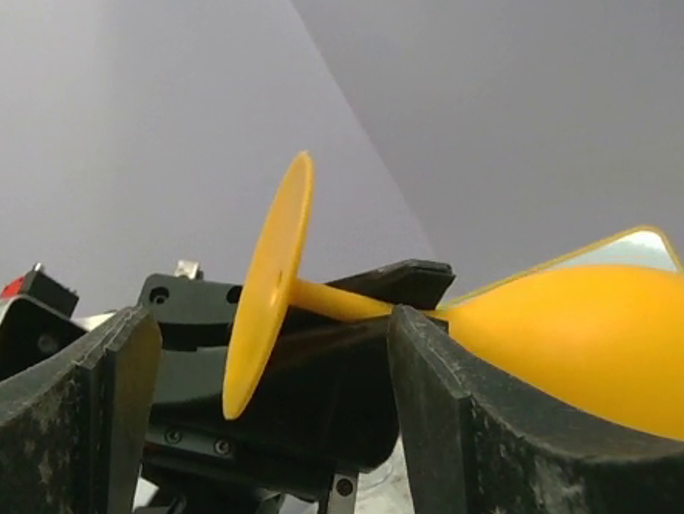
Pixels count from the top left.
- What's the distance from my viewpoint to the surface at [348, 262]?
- 107.1 centimetres
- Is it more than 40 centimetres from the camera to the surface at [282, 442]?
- no
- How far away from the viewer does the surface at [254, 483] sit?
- 21.9 centimetres
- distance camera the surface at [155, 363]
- 13.6 centimetres
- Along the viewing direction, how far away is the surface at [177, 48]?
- 89.2 centimetres
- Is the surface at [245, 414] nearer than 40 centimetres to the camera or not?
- yes
